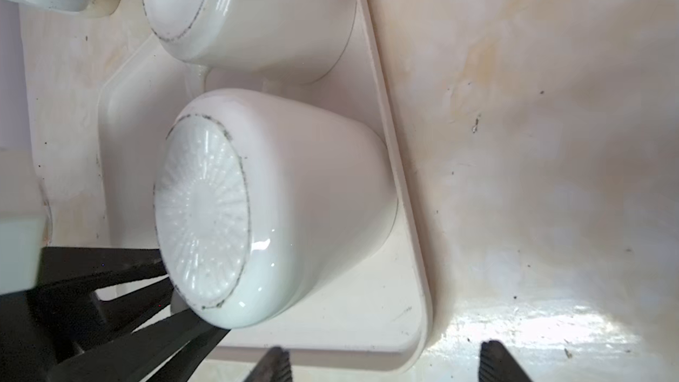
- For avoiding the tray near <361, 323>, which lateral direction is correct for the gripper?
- right
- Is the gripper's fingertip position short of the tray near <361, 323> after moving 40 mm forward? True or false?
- true
